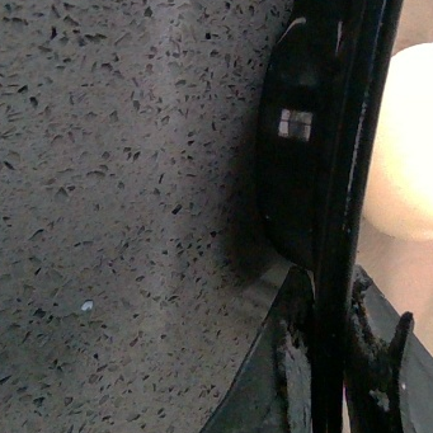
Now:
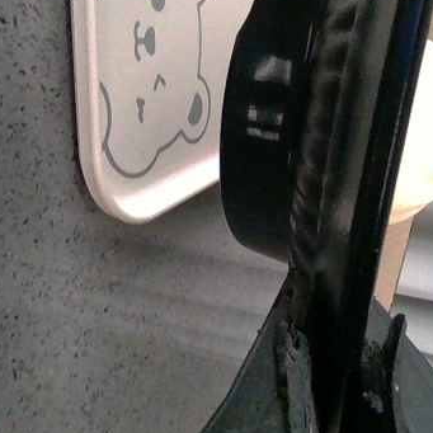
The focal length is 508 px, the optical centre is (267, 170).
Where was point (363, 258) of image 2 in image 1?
on the gripper
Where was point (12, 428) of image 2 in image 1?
hidden
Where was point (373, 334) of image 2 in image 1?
on the gripper
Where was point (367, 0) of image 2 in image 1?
on the gripper
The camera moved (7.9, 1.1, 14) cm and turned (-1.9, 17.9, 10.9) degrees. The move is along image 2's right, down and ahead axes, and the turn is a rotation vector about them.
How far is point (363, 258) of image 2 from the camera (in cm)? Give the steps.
Match in image 1: it moves with the camera, so can't triangulate
Estimated depth: about 6.9 cm
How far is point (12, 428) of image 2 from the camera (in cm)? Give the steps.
Match in image 1: hidden, so can't triangulate
Estimated depth: about 16.0 cm
